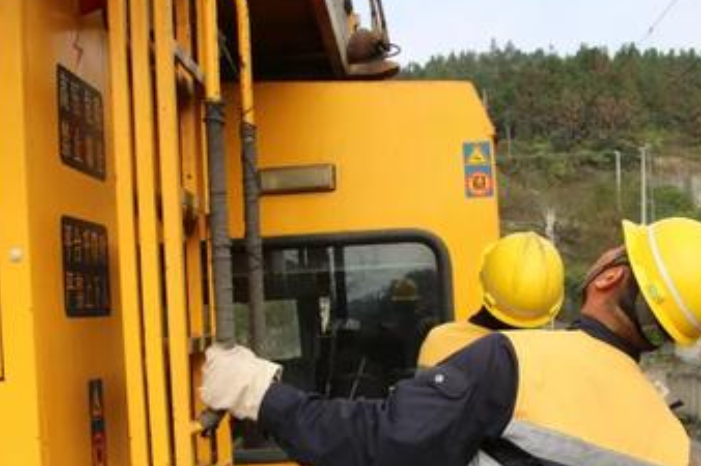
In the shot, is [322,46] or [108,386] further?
[322,46]

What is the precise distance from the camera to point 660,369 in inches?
1219

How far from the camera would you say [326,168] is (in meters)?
4.02

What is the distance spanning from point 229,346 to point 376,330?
191cm

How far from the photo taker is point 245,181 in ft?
8.62

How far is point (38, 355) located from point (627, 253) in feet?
4.76

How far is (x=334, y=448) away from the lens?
2276 mm

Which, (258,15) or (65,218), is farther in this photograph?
(258,15)

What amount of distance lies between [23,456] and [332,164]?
7.04 ft

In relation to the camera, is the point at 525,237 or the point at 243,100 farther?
the point at 525,237

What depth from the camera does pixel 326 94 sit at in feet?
13.4

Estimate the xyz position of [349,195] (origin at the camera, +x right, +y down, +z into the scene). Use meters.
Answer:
(0.00, -0.15, 4.06)

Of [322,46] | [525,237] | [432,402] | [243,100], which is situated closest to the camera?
[432,402]

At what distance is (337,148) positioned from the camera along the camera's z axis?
4045 mm

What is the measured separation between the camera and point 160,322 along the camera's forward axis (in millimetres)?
2172

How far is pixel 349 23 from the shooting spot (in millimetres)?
5295

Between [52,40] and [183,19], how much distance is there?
0.32 m

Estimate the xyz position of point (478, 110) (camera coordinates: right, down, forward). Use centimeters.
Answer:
(52, -50, 408)

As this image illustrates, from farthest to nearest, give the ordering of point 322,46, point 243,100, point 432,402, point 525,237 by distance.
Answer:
point 322,46, point 525,237, point 243,100, point 432,402

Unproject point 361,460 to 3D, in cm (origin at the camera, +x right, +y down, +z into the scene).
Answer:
(3, 52, 227)

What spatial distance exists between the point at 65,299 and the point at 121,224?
29 centimetres

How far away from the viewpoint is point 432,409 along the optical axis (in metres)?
2.29

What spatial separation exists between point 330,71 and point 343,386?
5.31 ft
